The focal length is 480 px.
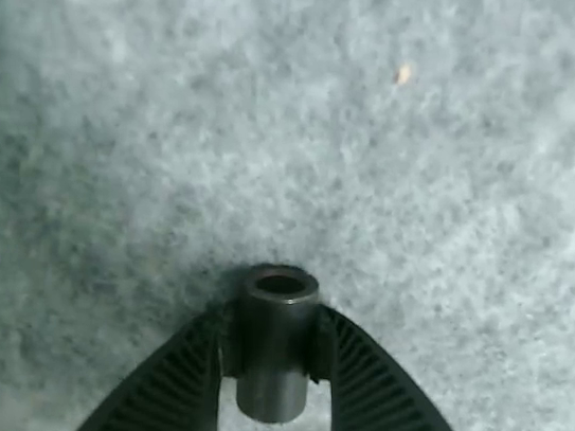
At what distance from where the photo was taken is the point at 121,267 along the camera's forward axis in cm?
11.7

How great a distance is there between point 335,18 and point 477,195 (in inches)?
1.86

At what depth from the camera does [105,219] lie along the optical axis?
0.371 ft

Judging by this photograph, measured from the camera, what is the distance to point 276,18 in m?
0.095

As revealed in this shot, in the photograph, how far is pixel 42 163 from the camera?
0.110m

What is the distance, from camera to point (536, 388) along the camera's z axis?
0.390 ft

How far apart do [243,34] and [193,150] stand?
2.6cm

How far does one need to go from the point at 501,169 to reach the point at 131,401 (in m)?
0.086

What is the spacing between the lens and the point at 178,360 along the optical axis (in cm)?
9.8

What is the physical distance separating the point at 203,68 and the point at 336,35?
28mm

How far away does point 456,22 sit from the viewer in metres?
0.092

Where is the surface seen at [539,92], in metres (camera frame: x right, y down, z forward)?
(0.050, -0.024, 0.094)

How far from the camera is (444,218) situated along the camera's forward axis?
105mm

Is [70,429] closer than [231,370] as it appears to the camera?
No

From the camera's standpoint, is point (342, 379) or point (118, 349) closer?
point (342, 379)

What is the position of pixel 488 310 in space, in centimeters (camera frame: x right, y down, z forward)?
(4.8, 2.3, 11.2)
